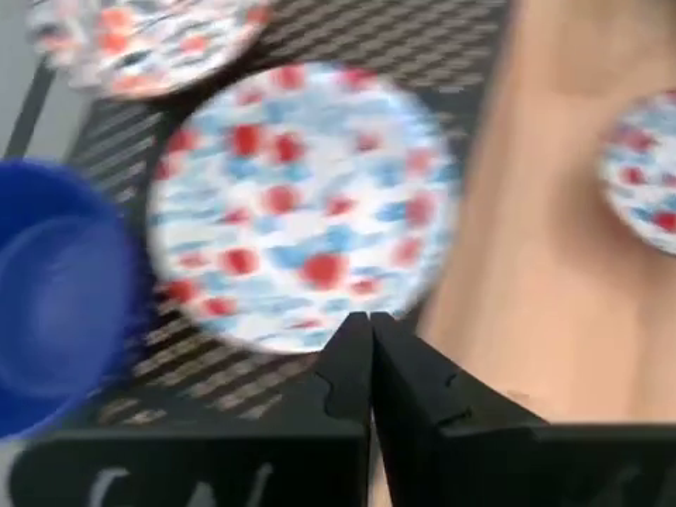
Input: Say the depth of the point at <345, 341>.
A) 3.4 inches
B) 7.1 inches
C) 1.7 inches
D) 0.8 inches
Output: A) 3.4 inches
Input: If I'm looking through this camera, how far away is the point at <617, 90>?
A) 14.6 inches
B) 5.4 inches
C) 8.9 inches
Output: A) 14.6 inches
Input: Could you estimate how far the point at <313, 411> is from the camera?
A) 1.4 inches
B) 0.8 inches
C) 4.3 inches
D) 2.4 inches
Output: D) 2.4 inches
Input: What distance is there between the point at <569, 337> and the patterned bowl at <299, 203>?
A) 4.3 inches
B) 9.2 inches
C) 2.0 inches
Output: B) 9.2 inches
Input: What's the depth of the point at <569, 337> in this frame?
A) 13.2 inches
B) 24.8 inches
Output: A) 13.2 inches
